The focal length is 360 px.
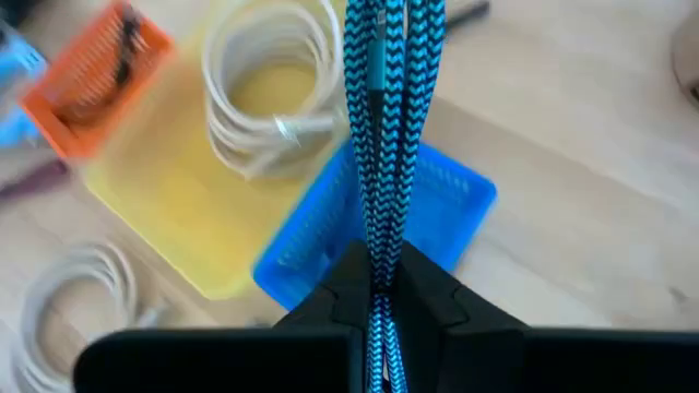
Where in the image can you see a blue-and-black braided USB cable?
(386, 130)

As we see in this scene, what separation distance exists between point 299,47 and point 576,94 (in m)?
0.255

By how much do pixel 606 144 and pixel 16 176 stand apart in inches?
24.45

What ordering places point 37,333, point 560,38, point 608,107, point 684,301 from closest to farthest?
point 684,301 → point 608,107 → point 560,38 → point 37,333

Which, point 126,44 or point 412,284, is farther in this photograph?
point 126,44

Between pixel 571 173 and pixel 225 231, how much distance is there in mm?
308

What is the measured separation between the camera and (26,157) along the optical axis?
1.394 feet

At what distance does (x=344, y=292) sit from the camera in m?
0.071

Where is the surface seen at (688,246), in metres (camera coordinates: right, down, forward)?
(0.248, 0.038, 0.256)

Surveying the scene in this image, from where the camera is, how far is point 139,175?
0.363 meters

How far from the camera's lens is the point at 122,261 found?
0.352 m

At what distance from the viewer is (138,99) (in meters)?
0.333

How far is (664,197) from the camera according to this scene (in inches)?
10.50

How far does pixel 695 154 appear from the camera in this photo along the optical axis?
0.269 m

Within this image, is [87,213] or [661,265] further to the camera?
[87,213]

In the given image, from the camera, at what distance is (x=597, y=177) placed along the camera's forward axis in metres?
0.281

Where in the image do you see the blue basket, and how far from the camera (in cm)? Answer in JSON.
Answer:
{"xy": [328, 235], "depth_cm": 30.0}

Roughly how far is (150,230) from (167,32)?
0.244 m

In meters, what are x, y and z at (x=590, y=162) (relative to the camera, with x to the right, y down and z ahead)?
(0.197, -0.026, 0.285)
